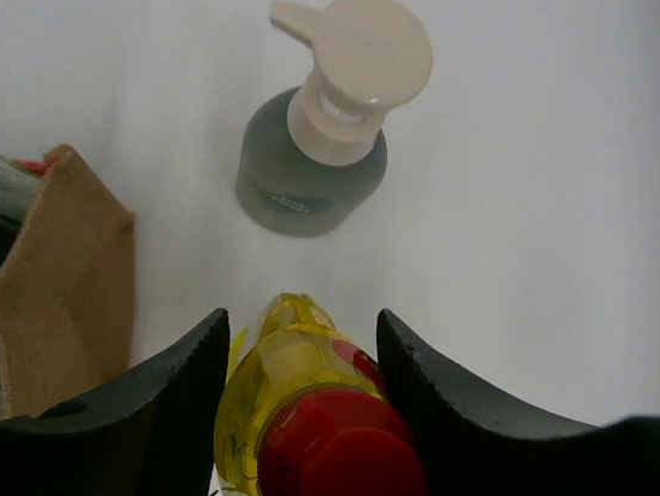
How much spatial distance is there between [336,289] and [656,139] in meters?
0.373

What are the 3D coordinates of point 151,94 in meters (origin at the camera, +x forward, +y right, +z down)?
(0.365, -0.140, -0.120)

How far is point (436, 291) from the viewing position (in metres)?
0.393

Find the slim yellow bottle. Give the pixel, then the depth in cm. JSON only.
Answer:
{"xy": [292, 407], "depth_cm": 8.1}

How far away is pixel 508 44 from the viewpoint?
0.461 m

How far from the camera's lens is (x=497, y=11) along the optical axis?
1.527 feet

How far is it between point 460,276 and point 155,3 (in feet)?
1.108

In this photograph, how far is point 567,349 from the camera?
0.413 meters

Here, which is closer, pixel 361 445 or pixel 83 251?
pixel 361 445

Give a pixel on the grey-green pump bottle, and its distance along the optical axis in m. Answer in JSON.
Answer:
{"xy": [313, 152], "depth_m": 0.233}

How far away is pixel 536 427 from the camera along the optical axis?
2.52 inches

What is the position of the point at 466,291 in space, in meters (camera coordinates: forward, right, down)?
(0.400, 0.114, 0.036)

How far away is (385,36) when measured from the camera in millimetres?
183

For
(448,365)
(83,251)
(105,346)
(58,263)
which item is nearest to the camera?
(448,365)

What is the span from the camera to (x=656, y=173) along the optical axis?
47.6cm

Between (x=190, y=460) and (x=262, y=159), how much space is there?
0.637 ft

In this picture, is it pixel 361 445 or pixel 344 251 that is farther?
pixel 344 251

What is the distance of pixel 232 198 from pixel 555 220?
0.952 ft

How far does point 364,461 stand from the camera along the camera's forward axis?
0.237ft
